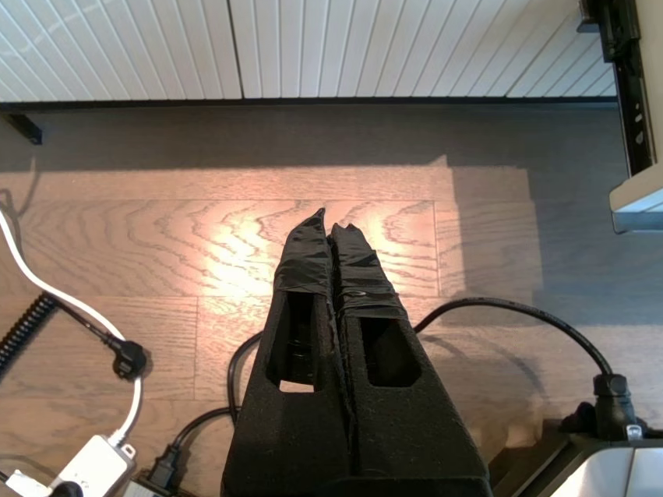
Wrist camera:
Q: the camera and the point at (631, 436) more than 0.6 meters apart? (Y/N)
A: N.
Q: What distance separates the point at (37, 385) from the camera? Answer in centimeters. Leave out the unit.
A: 59.5
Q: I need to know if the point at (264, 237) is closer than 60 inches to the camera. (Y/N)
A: Y.
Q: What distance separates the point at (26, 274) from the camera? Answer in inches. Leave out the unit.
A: 24.0
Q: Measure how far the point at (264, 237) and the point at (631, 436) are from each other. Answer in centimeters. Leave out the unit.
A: 43.8
